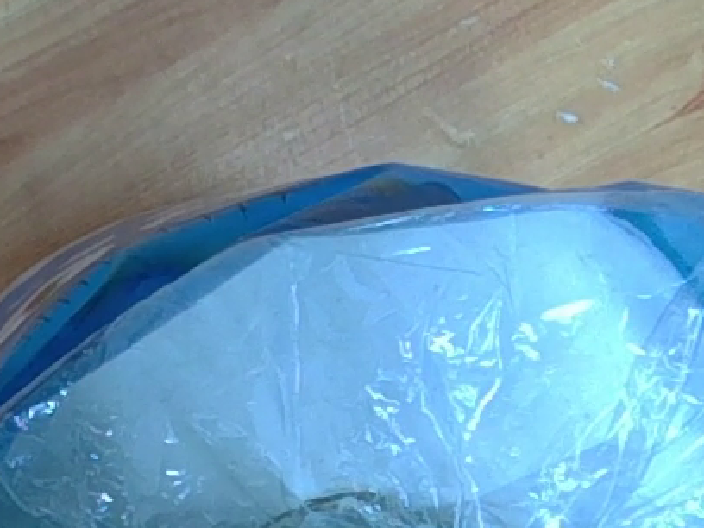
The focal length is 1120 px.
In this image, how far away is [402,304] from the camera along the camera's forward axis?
124 mm

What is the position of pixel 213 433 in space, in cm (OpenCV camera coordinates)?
(-1.5, 1.8, 11.6)

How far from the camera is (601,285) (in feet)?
0.435

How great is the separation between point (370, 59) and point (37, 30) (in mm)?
67

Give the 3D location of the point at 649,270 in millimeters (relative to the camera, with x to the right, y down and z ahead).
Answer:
(32, 1, 135)

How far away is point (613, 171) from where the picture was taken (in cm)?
25.6

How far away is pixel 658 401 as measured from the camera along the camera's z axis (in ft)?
0.442

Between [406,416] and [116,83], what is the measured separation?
12.2 centimetres

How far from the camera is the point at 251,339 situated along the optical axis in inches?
4.67

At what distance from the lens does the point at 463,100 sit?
0.245 metres

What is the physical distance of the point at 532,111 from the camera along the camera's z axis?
0.250m

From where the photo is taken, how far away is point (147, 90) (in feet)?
0.733

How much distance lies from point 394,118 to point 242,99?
0.032 meters

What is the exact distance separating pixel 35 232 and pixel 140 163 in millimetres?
25

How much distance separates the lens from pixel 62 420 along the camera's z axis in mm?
110

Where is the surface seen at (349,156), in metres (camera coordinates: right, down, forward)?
(-0.002, -0.022, 0.237)
